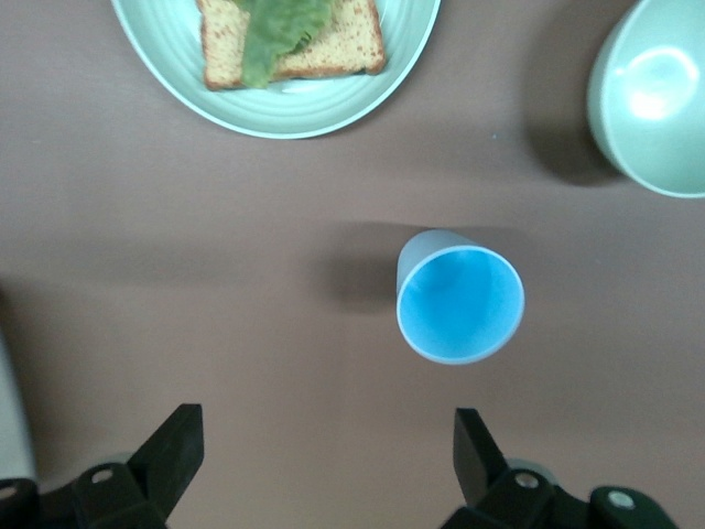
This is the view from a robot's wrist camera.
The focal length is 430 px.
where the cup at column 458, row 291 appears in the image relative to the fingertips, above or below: above
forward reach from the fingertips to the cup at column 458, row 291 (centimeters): 16.7
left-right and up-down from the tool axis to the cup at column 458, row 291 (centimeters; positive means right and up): 8.9, 3.1
